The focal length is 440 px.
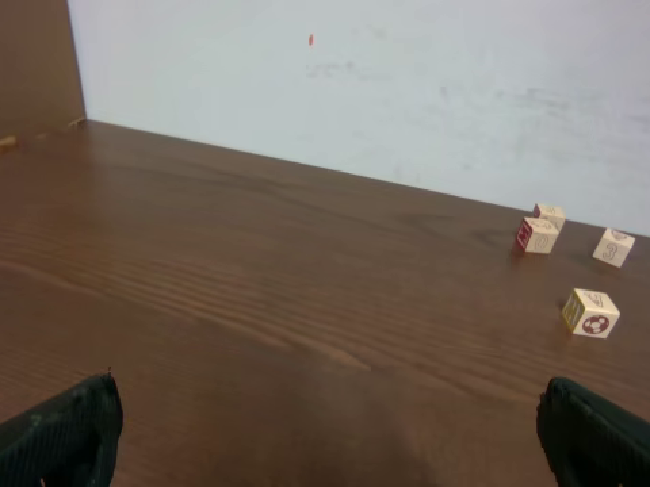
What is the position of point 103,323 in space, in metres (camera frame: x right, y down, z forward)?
(-0.169, 0.062, 0.337)

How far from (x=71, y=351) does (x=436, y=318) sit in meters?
0.286

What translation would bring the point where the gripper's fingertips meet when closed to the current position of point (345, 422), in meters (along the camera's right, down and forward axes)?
(0.013, 0.083, 0.190)

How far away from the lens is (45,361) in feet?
0.986

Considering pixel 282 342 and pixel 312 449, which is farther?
pixel 282 342

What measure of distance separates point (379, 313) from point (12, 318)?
0.943 feet

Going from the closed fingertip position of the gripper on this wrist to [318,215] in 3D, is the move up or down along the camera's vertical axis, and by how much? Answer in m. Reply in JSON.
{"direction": "up", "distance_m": 0.066}

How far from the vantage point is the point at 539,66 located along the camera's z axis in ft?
1.655

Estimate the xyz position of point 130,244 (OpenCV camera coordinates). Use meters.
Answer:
(-0.189, 0.001, 0.429)

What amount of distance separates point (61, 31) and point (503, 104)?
2.001 feet

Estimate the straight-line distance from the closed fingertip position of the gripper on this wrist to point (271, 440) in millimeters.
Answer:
197

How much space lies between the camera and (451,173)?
59.2 cm

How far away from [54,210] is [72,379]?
24.8cm

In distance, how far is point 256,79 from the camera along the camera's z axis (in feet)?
1.965

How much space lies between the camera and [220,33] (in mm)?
582

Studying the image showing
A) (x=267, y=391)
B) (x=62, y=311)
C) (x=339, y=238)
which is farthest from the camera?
(x=339, y=238)

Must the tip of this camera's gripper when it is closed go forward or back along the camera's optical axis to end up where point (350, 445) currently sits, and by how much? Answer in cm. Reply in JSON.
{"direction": "forward", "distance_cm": 17.6}

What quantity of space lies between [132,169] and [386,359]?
16.48 inches

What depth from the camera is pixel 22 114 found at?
600 millimetres

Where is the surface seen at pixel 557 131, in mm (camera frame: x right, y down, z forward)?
(285, -137, 533)

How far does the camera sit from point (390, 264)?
44.7 cm

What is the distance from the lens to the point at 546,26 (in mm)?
484

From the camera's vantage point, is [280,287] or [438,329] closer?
[438,329]

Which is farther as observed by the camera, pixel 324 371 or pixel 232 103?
pixel 232 103

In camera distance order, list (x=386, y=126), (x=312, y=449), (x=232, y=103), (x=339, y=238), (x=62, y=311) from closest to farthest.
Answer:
1. (x=312, y=449)
2. (x=62, y=311)
3. (x=339, y=238)
4. (x=386, y=126)
5. (x=232, y=103)

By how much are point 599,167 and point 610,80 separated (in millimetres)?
104

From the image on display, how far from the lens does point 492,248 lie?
1.627 feet
